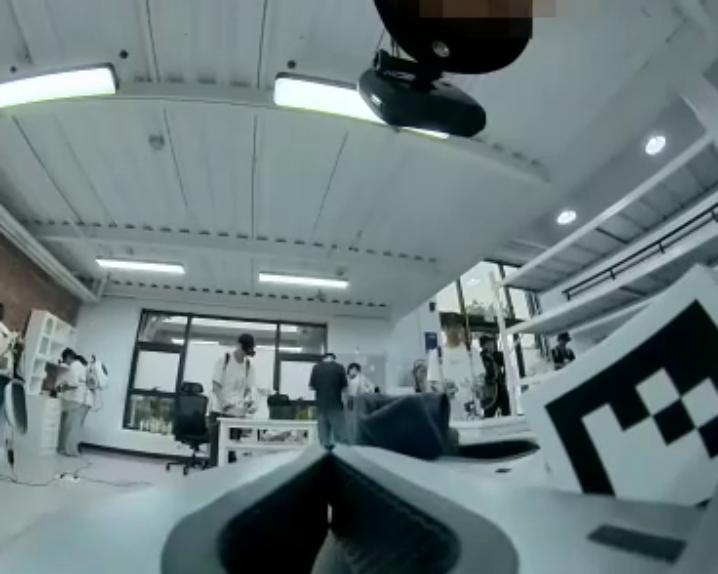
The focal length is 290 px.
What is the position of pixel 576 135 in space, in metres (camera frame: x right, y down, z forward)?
(1.924, -1.320, 2.165)

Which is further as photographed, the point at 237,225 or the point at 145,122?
the point at 237,225

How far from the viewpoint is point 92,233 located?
2.762 meters

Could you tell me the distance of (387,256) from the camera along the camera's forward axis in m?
3.988

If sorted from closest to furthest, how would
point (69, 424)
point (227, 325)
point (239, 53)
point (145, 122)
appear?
point (239, 53)
point (145, 122)
point (69, 424)
point (227, 325)

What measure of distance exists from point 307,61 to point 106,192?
8.103 ft

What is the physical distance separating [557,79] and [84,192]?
440.7 cm

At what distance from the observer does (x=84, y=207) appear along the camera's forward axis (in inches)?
98.30

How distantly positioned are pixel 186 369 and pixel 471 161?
15.553ft

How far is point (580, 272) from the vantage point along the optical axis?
229.0cm

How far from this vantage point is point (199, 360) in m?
4.254

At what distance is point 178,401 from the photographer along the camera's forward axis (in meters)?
3.495

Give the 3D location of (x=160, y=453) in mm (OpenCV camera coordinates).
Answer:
(-3004, 2591, 3539)

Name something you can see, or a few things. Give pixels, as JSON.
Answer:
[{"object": "cloth", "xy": [404, 426]}]

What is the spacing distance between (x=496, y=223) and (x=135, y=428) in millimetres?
5946

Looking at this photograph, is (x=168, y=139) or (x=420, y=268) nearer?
(x=168, y=139)

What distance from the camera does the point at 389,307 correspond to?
562.9 cm

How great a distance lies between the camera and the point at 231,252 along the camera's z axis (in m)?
3.350
